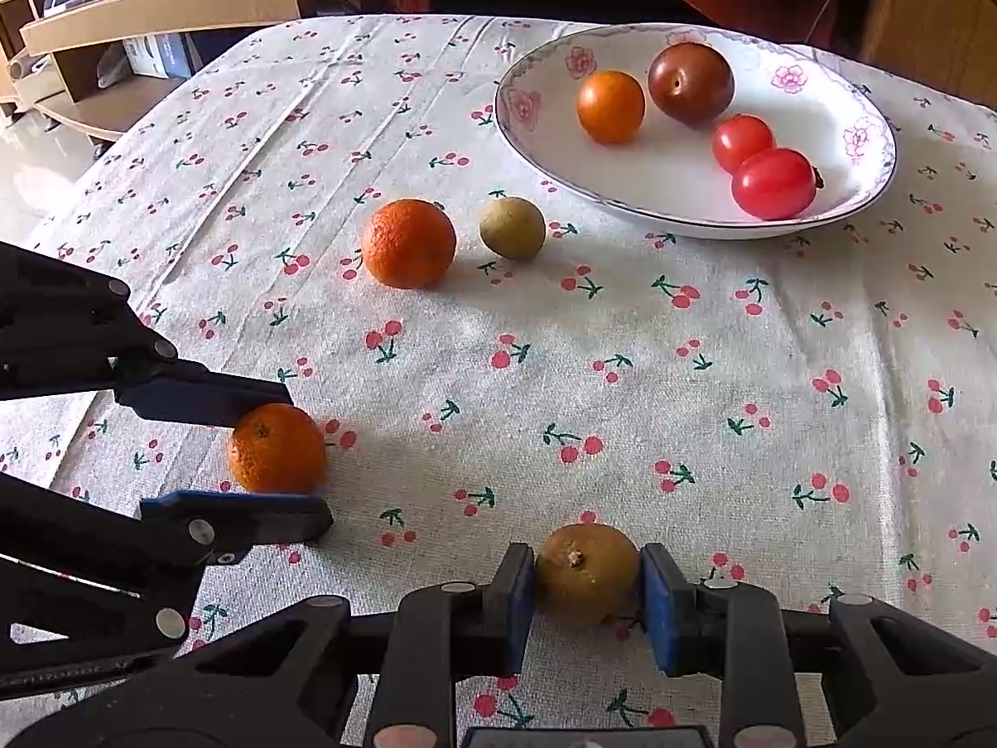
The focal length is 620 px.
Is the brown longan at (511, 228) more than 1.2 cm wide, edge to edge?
yes

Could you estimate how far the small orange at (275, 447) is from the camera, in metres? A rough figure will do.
0.16

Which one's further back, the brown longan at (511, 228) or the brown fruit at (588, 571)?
brown longan

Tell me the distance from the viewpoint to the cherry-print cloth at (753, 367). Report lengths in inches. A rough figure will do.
8

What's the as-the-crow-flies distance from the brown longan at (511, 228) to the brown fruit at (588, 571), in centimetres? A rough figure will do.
14

